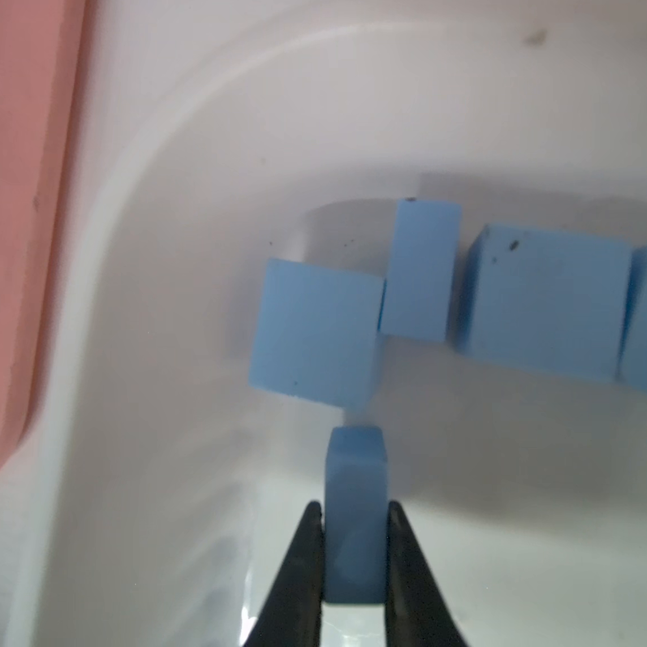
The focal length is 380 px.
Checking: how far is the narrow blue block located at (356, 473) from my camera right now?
0.086m
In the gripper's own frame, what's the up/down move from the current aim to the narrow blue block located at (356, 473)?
up: 0.017m
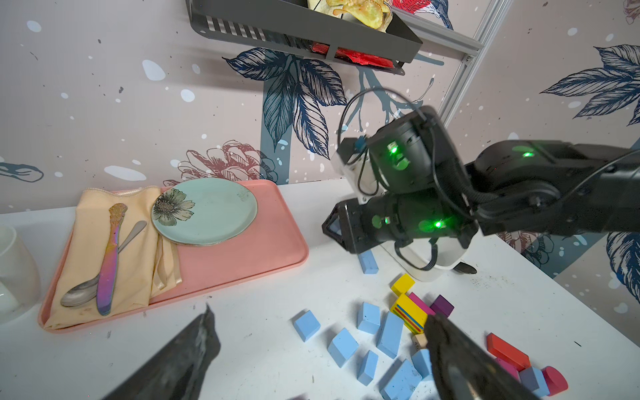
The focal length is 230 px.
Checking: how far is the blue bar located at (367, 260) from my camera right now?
0.469m
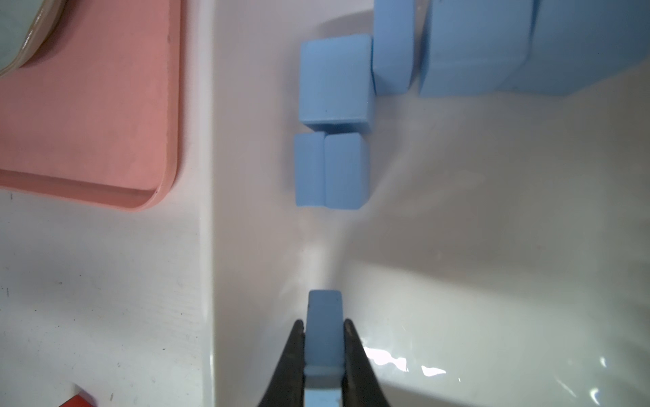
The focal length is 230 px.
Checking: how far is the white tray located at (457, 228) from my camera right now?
0.110m
